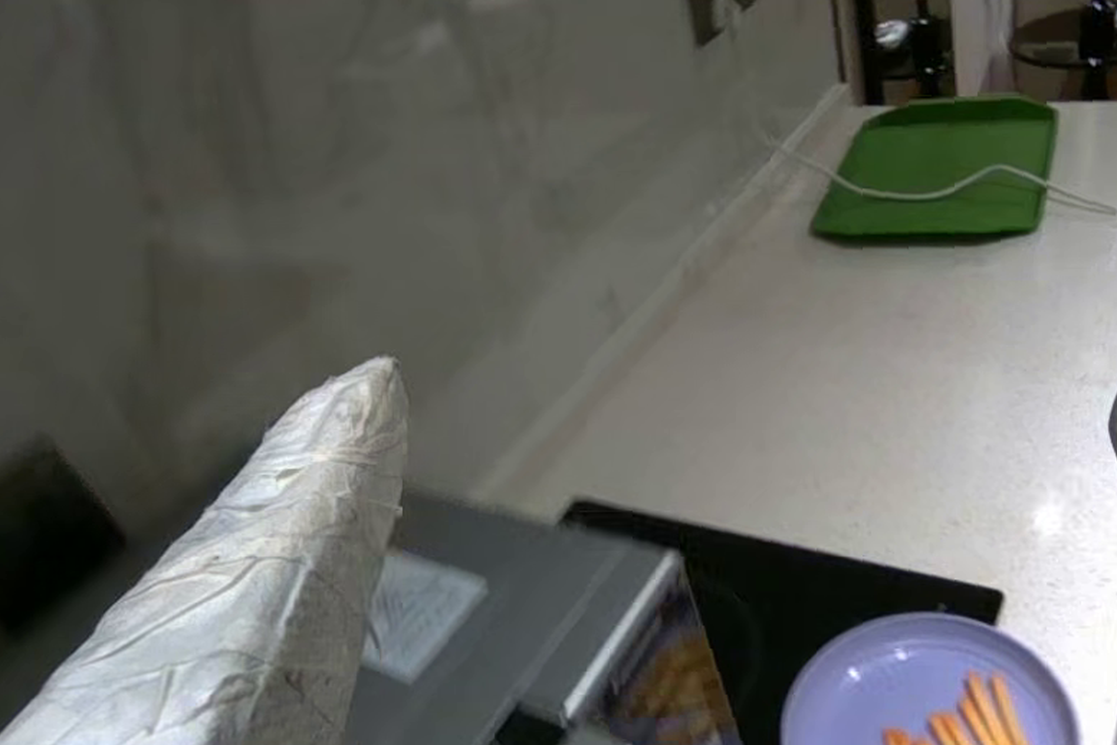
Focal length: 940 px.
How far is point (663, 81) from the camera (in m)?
1.134
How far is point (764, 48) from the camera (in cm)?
132.3
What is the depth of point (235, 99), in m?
0.703
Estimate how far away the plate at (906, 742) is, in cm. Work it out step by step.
Real span: about 20.0 cm
Endpoints: (782, 742), (1078, 742)
Span in the image = 1078 - 782 = 296 px
Depth = focal length * real span / span in the image = 940 * 20.0 / 296 = 63.5 cm
